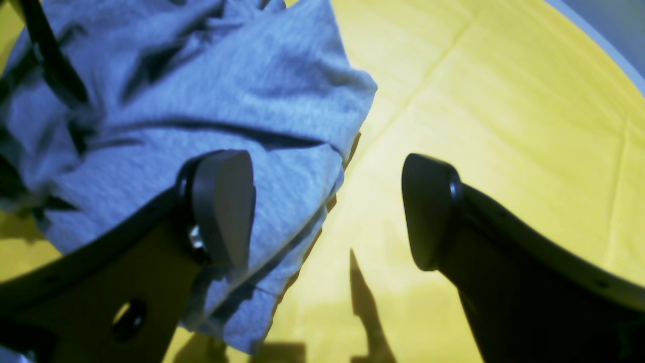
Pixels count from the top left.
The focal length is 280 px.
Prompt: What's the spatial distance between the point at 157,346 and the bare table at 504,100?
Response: roughly 0.405 m

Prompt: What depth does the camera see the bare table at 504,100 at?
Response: roughly 0.339 m

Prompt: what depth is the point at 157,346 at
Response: roughly 0.068 m

